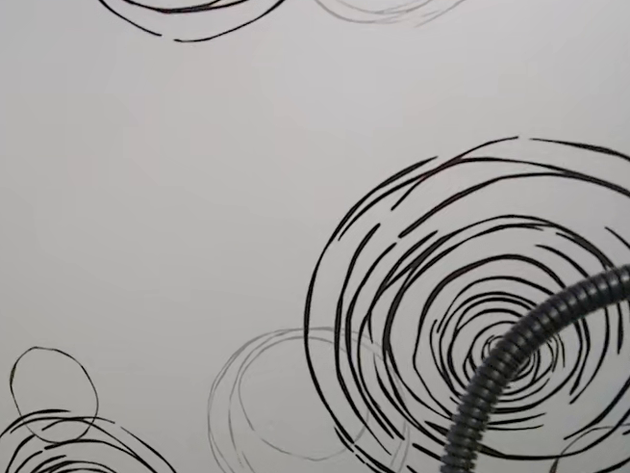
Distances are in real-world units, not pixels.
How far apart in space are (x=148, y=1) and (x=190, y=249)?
217 mm

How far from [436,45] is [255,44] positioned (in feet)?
0.490

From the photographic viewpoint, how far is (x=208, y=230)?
64.1 cm

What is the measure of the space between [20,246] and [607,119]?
21.68 inches

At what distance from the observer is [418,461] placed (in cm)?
63.2

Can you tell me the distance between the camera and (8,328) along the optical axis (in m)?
0.697

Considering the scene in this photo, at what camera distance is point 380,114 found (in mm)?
605

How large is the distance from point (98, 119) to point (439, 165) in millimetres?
323

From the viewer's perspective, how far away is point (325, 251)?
62.4 centimetres

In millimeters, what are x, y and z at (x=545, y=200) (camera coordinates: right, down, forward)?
(175, -19, 593)

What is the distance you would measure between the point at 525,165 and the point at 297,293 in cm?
20.7

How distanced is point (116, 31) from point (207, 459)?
1.364ft

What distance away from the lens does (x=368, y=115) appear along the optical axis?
1.990 ft

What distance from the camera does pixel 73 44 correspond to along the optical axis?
0.643m

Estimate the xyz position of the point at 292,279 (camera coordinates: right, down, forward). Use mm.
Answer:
(-25, 41, 633)

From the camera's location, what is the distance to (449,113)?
0.597 m

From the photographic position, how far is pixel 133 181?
25.50 inches

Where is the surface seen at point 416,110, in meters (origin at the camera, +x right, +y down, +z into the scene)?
(0.075, -0.091, 0.601)
